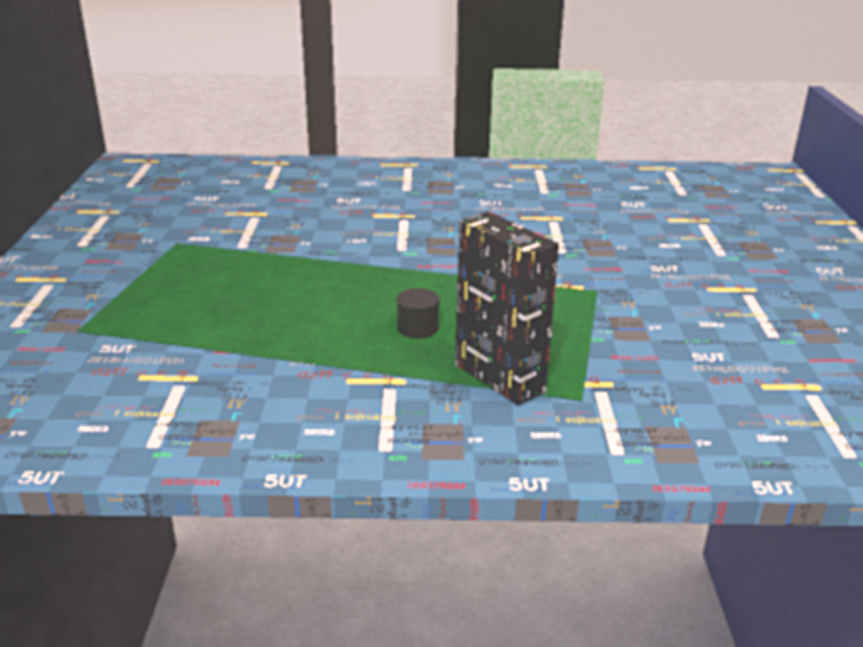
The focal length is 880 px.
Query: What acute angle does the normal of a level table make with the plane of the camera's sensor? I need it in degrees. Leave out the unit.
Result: 30
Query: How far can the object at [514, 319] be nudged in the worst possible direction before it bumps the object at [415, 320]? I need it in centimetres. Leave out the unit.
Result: 6
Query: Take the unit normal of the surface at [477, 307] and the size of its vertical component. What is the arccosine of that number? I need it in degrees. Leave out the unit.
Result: 90
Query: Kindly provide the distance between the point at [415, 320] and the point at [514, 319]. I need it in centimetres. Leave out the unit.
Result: 16
